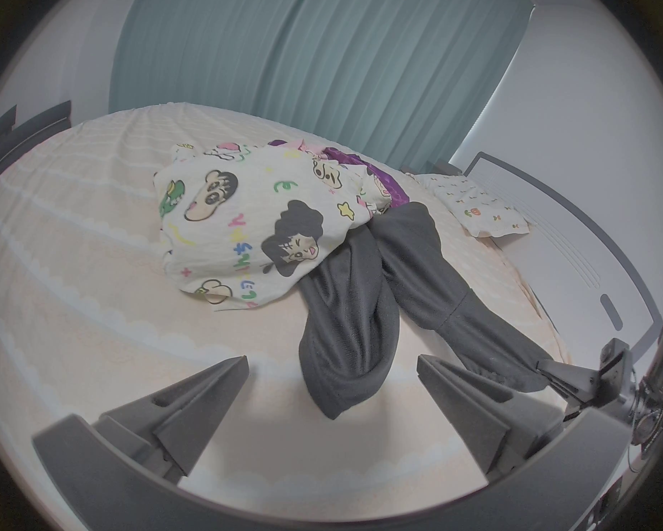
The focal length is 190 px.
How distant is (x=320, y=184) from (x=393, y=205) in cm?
21.1

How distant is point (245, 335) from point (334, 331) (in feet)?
0.21

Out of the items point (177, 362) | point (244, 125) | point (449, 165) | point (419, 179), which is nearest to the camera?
point (177, 362)

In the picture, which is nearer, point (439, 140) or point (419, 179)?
point (419, 179)

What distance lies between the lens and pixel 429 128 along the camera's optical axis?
119.5cm

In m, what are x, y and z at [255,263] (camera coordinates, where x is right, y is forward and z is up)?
(-0.054, 0.126, 0.002)

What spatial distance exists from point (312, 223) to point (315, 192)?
0.114 ft

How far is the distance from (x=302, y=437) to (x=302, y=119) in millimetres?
1595

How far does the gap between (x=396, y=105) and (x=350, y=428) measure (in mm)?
1678

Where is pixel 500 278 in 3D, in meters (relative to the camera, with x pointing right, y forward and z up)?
(0.565, 0.487, -0.043)

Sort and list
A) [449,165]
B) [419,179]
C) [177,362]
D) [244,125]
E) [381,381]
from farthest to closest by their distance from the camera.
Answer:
[449,165] > [419,179] > [244,125] > [381,381] > [177,362]

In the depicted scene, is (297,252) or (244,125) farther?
(244,125)

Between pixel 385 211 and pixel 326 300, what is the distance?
18.6cm

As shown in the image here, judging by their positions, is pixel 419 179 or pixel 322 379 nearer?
pixel 322 379

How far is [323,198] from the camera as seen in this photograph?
0.523 feet

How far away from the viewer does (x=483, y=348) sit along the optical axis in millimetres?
137

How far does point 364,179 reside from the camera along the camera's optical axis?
262 millimetres

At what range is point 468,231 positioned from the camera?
658 millimetres

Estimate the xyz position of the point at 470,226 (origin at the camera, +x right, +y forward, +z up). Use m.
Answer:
(0.584, 0.667, 0.168)

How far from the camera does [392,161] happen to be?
1412mm

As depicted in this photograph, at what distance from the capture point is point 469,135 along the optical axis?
1.12m

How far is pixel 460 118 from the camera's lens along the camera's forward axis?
1089mm

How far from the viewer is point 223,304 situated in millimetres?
124
